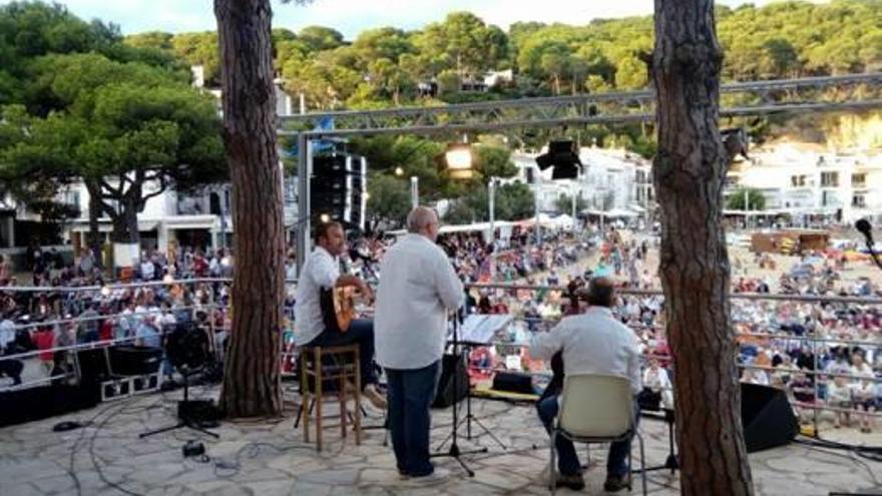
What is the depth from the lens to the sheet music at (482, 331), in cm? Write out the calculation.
Opposite edges: (453, 337), (512, 316)
Physical size across the line of sight ≈ 39.7 cm
Size in the image = √((512 − 453)² + (337 − 316)²) = 63 px
Focal length ≈ 800 px
Distance from the camera = focal length × physical size / size in the image = 800 × 39.7 / 63 = 504.1 cm
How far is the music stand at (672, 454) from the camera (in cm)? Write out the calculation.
Opposite edges: (670, 409), (670, 473)
Physical size across the line of sight ≈ 35.9 cm
Size in the image = 473 − 409 = 64 px
Distance from the camera = focal length × physical size / size in the image = 800 × 35.9 / 64 = 448.8 cm
